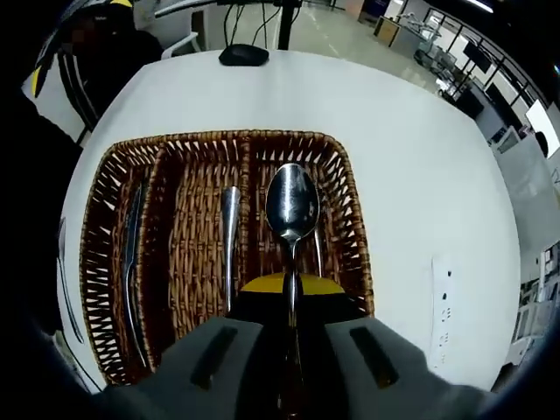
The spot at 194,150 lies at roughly 15.5 cm from the camera.
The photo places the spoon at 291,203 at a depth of 13.9 cm.
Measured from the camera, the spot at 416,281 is 15.7 cm away.
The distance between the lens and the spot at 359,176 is 20.3 cm.
